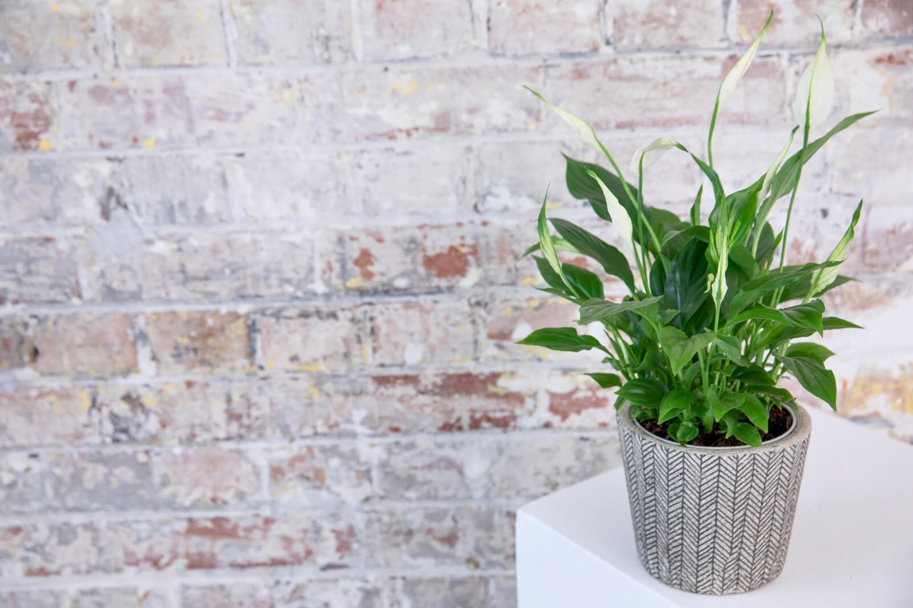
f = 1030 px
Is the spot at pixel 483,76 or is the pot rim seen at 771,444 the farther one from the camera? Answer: spot at pixel 483,76
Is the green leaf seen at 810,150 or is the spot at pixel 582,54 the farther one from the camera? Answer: spot at pixel 582,54
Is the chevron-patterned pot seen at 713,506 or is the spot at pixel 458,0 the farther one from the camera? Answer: spot at pixel 458,0
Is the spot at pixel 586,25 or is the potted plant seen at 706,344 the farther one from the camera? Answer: spot at pixel 586,25
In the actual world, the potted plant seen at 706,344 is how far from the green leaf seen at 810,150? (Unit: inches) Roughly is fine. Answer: 6
